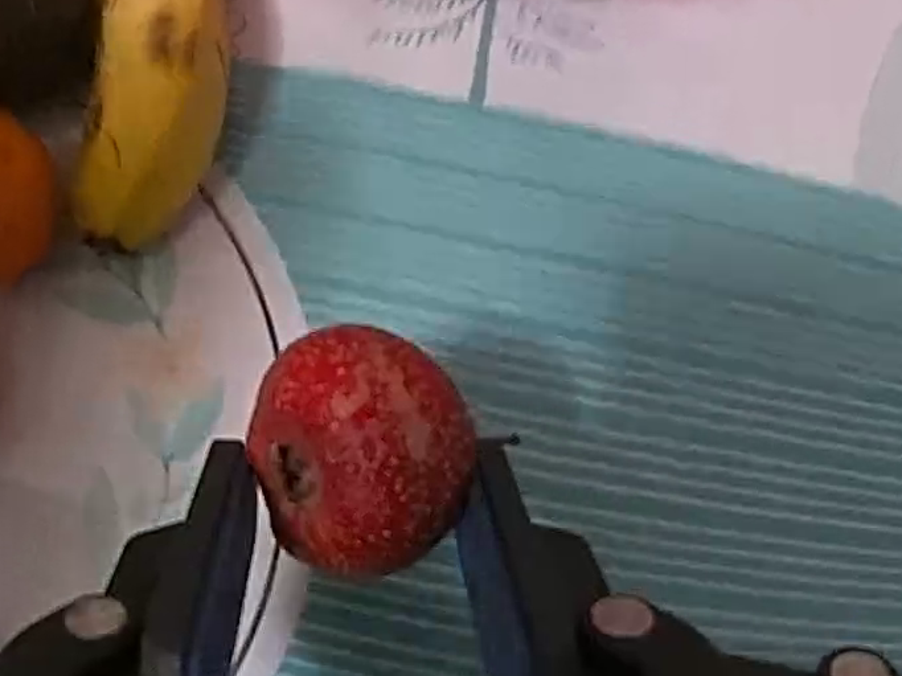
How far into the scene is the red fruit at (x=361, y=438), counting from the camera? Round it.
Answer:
4 in
